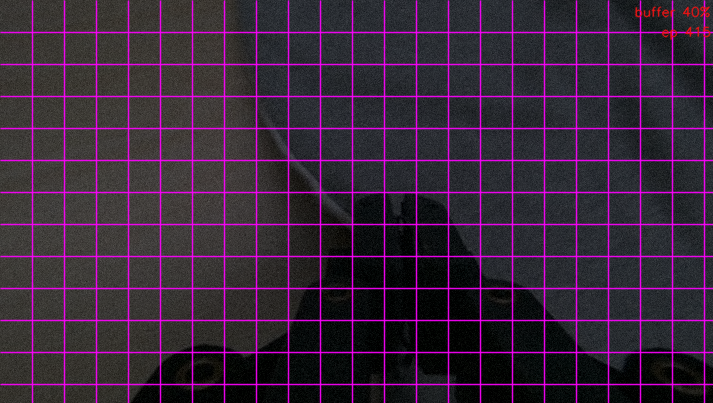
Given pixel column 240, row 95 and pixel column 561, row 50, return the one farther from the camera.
Comparing pixel column 561, row 50 and pixel column 240, row 95, the more distant object is pixel column 561, row 50.
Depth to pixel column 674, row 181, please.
The camera's distance to pixel column 674, row 181 comes out to 7.1 inches.
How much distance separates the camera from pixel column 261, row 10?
Pixel column 261, row 10 has a depth from the camera of 7.2 inches.
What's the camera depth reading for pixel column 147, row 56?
Measured from the camera, pixel column 147, row 56 is 6.6 inches away.
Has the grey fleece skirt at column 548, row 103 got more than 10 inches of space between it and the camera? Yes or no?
no
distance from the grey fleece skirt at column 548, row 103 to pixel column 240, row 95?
distance from the grey fleece skirt at column 548, row 103 to pixel column 240, row 95 is roughly 5.2 inches
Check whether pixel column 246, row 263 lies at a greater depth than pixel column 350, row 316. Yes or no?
yes
